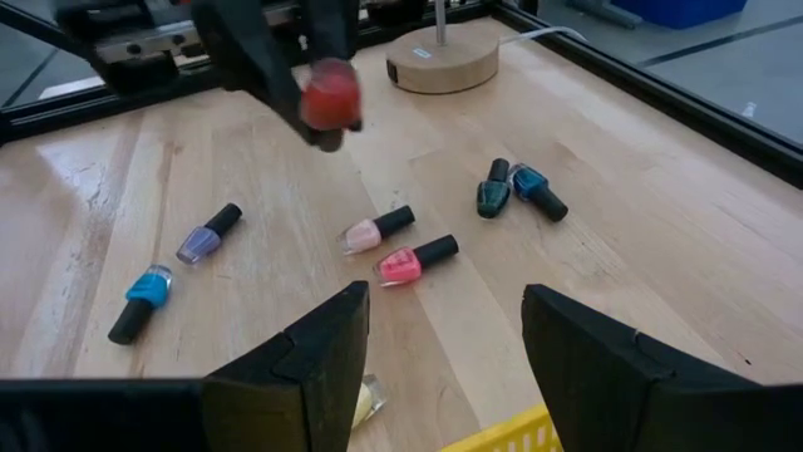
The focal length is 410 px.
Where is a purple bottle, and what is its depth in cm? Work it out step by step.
Location: (202, 242)
Edge pixels: (182, 261), (236, 207)
Apparent size = √((236 − 182)² + (261 − 207)²) = 76 px
Actual size ≈ 6.2 cm
Depth = focal length × actual size ÷ apparent size = 410 × 6.2 ÷ 76 = 33.4 cm
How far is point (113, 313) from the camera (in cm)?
30.2
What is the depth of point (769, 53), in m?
2.153
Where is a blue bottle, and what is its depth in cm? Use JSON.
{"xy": [528, 182], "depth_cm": 32.7}
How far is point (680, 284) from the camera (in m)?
0.259
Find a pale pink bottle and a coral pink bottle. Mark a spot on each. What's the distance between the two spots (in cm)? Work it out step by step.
Pale pink bottle: at (360, 237), depth ≈ 30.7 cm
Coral pink bottle: at (399, 269), depth ≈ 28.1 cm
Difference in the image plane ≈ 3.6 cm
Depth difference = 30.7 − 28.1 = 2.6 cm
Straight-line distance = √(difference in the image plane² + depth difference²) = √(3.6² + 2.6²) = 4.4 cm
